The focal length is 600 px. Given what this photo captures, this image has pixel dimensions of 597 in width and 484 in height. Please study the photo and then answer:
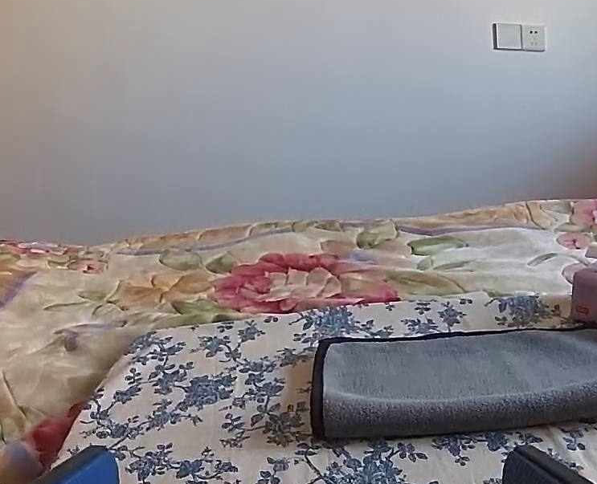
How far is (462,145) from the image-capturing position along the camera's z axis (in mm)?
1867

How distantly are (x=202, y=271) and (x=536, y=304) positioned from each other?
0.532 m

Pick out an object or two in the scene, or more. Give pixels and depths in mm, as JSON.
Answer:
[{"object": "blue-flowered cloth", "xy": [229, 389], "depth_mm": 539}]

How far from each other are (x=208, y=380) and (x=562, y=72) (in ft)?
5.628

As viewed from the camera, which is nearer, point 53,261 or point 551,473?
point 551,473

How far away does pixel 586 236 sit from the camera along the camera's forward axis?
1.021 metres

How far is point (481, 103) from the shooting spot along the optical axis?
183.1cm

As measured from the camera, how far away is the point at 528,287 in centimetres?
80.0

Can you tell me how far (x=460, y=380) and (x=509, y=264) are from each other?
452 millimetres

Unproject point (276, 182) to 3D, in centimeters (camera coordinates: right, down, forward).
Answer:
(-7.2, -19.0, 190.8)

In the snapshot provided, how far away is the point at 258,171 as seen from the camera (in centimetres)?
189.9

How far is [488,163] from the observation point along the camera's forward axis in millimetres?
1877

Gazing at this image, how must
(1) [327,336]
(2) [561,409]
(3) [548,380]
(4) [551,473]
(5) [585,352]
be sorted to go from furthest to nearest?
(1) [327,336] → (5) [585,352] → (3) [548,380] → (2) [561,409] → (4) [551,473]

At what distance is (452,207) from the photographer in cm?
191.4

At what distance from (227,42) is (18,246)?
3.306ft

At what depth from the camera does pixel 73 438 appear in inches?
18.08

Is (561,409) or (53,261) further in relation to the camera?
(53,261)

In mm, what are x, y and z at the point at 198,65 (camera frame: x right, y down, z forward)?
(-312, -560, 1813)
